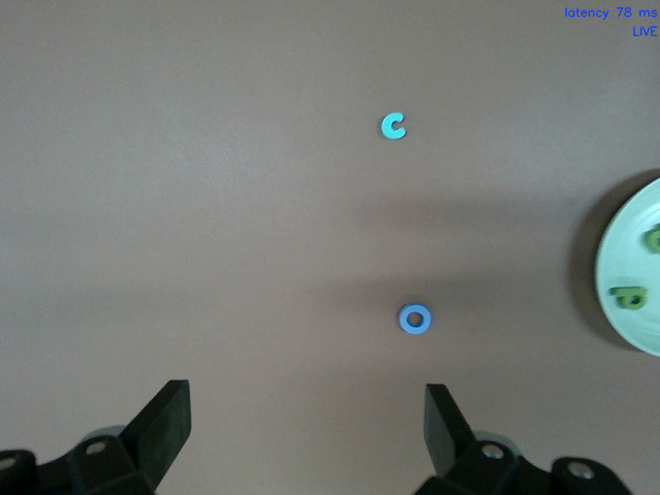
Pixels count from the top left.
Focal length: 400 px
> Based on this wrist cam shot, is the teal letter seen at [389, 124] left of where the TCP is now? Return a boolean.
false
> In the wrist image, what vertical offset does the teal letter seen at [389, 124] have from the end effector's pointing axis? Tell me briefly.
16.7 cm up relative to the gripper axis.
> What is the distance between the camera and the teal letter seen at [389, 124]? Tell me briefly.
Roughly 39.3 cm.
